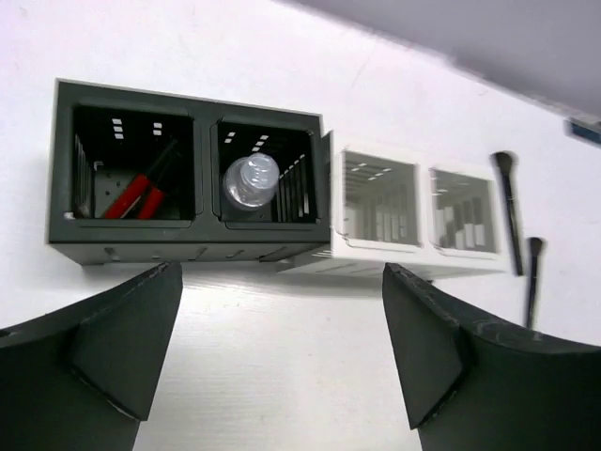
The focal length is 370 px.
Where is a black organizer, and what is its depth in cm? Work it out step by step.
Location: (111, 131)
Edges: (53, 171), (328, 186)
Apparent size = sqrt((328 - 53)^2 + (186 - 171)^2) = 275 px
True size ≈ 18.6 cm
Depth = focal length * true size / apparent size = 370 * 18.6 / 275 = 25.0 cm
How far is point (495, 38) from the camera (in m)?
0.535
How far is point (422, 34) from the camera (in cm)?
53.8
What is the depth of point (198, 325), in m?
0.359
